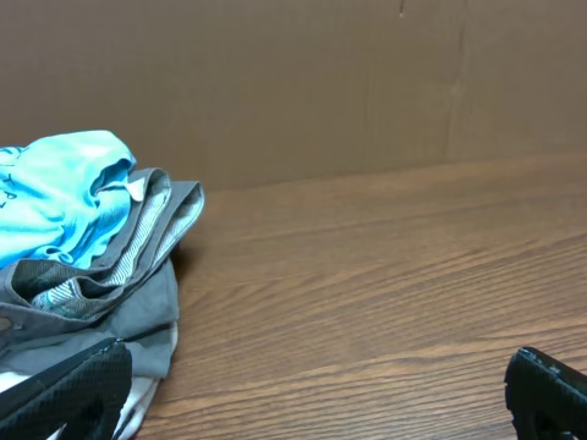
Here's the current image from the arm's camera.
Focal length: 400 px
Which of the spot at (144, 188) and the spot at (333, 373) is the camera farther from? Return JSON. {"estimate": "spot at (144, 188)"}
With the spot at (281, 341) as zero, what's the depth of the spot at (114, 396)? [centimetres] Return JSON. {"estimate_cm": -24.2}
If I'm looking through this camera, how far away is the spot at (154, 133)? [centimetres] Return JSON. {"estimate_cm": 56.1}
